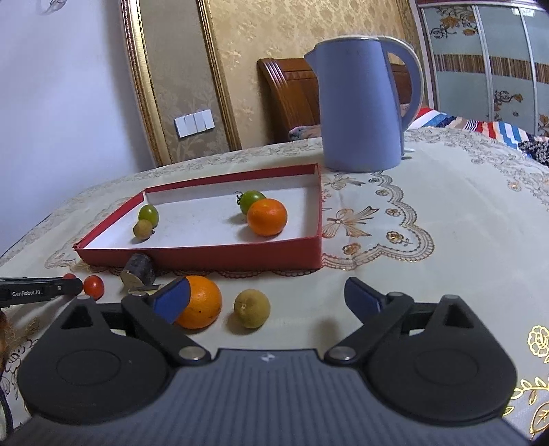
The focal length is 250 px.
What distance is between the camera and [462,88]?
7.293 ft

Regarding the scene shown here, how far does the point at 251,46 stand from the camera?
1.12 meters

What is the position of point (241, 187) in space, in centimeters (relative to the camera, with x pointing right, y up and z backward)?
(-3.9, 4.6, -39.4)

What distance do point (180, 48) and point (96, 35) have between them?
1.385 feet

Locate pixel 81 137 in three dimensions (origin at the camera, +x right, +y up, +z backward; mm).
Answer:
(-788, 343, -842)

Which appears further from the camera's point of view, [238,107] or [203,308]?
[238,107]

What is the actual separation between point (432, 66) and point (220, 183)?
11.817 feet

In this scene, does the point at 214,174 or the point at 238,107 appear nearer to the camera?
the point at 214,174

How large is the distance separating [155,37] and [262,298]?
115.5 centimetres

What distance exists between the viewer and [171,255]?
23.4 cm

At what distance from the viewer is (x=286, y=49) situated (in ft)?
4.06

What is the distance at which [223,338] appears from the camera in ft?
0.55

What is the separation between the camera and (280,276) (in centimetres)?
21.7

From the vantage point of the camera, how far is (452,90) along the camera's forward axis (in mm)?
2357

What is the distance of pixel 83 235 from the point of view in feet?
1.32

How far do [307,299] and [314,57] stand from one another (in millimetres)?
389

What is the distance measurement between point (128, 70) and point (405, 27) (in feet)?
8.61

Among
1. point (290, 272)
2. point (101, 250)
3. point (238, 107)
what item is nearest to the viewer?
point (290, 272)

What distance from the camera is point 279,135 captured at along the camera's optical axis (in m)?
1.28

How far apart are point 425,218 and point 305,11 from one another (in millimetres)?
1632

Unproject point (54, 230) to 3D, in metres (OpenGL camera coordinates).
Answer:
(-0.526, -0.032, -0.472)

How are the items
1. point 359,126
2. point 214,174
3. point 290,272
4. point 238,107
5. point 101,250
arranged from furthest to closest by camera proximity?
1. point 238,107
2. point 214,174
3. point 359,126
4. point 101,250
5. point 290,272
